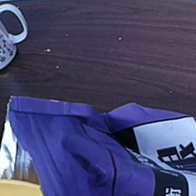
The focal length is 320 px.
Looking at this photo, what's the depth of pixel (37,43)? Roughly is fine. Answer in a sentence.

It's 62 centimetres away.

If you measured straight from pixel (83,14) to pixel (153,79) with a ruler, what would you get? Roughly is fine. Answer in a sentence.

I'd say 24 centimetres.

Distance, pixel (15,194) to pixel (57,61)? Roughly is fine. Tell me briefly.

Around 44 centimetres, point to point.

Give me the direct distance from pixel (153,63) to pixel (37,43). Roughly is fine. Answer in a sentence.

It's about 25 centimetres.

Is pixel (153,79) less than 80 centimetres out from the lens?

yes

Depth estimate for pixel (149,63), please. Roughly is fine. Tell me briefly.

Somewhere near 51 centimetres.

How far does pixel (15,194) lie from the point of view of this shot? Roughly is fine. Tell me briefly.

Looks like 14 centimetres.

